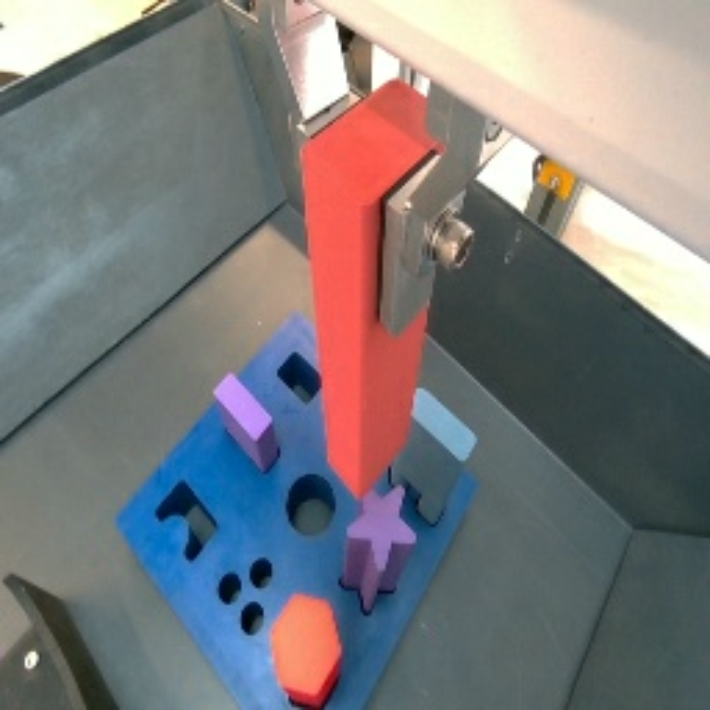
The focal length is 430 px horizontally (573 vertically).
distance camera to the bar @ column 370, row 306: 5.5 inches
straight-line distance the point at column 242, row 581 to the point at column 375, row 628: 4.4 inches
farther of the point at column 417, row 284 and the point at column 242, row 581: The point at column 242, row 581
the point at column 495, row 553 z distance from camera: 16.4 inches
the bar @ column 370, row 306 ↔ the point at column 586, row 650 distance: 15.1 inches
